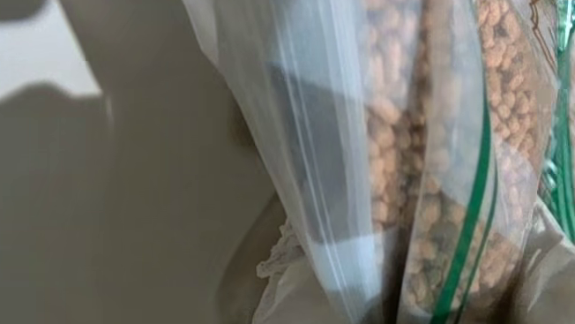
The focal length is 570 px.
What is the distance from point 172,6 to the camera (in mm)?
144

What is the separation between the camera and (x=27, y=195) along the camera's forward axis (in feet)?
0.466

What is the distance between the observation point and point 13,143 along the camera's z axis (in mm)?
137

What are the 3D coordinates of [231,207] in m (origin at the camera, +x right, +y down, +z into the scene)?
(-0.016, 0.013, 0.170)

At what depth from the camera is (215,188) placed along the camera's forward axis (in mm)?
165

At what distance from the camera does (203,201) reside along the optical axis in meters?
0.165

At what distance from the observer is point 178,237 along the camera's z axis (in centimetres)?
16.4

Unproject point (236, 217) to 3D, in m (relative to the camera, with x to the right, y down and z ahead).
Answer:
(-0.015, 0.017, 0.172)

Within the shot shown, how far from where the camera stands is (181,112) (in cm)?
15.4

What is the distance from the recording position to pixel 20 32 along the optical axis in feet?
0.437

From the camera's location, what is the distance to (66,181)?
0.145m

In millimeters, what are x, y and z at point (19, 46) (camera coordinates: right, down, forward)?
(-57, -24, 134)
